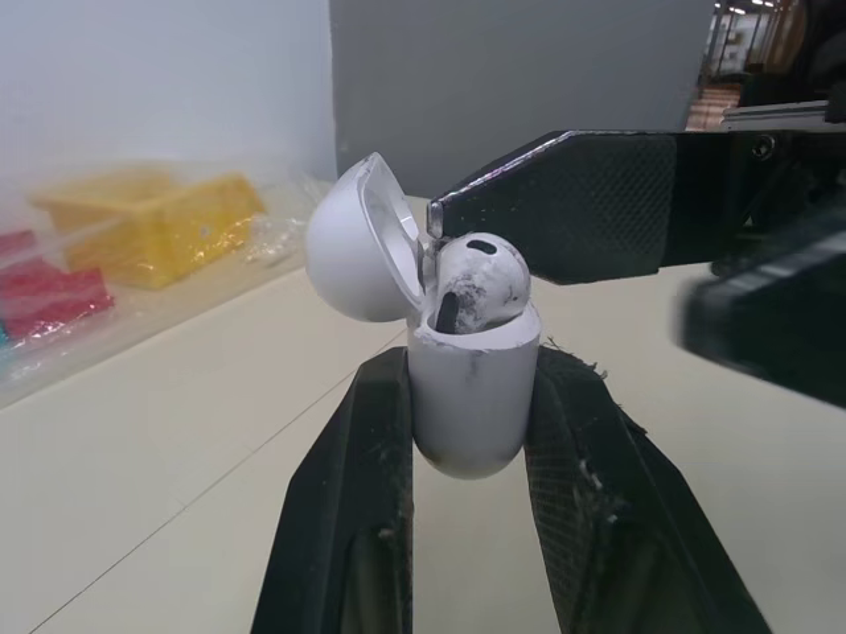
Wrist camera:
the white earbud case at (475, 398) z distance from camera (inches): 2.9
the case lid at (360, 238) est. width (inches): 0.7
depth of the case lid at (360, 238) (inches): 2.8
